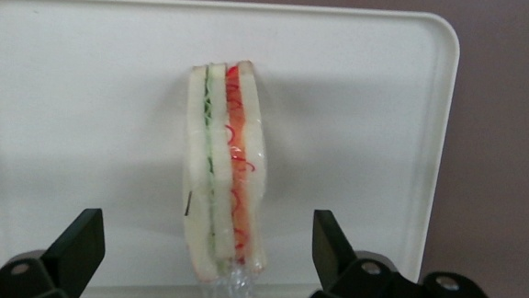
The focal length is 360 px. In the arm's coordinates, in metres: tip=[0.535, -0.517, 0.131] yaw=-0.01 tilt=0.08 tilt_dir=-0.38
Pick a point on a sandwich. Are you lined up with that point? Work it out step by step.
Sandwich: pixel (224, 178)
Going straight down, the gripper lands at: (210, 162)
Error right in the image ≈ 0.009 m
Error up in the image ≈ -0.008 m
Image right, in the arm's axes = (cos(yaw), sin(yaw)) = (cos(-0.01), sin(-0.01)) = (1.000, -0.010)
Image up, in the arm's axes = (-sin(yaw), cos(yaw)) = (0.010, 1.000)
Move = error right × image right + error up × image up = 0.009 × (1.000, -0.010) + (-0.008) × (0.010, 1.000) = (0.009, -0.008) m
Goal = tip + move = (0.535, -0.517) + (0.009, -0.008) = (0.544, -0.525) m
Length of the move = √(0.009² + (-0.008)²) = 0.012 m
Lined up (within 0.02 m)? 0.012 < 0.02, so yes
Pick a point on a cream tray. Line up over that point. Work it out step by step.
Cream tray: pixel (79, 106)
Going straight down, the gripper lands at: (210, 162)
Error right in the image ≈ -0.101 m
Error up in the image ≈ 0.025 m
Image right, in the arm's axes = (cos(yaw), sin(yaw)) = (cos(-0.01), sin(-0.01)) = (1.000, -0.010)
Image up, in the arm's axes = (-sin(yaw), cos(yaw)) = (0.010, 1.000)
Move = error right × image right + error up × image up = -0.101 × (1.000, -0.010) + 0.025 × (0.010, 1.000) = (-0.101, 0.026) m
Goal = tip + move = (0.535, -0.517) + (-0.101, 0.026) = (0.434, -0.491) m
Length of the move = √((-0.101)² + 0.026²) = 0.104 m
Lined up before moving (within 0.02 m)? 0.104 ≥ 0.02, so no
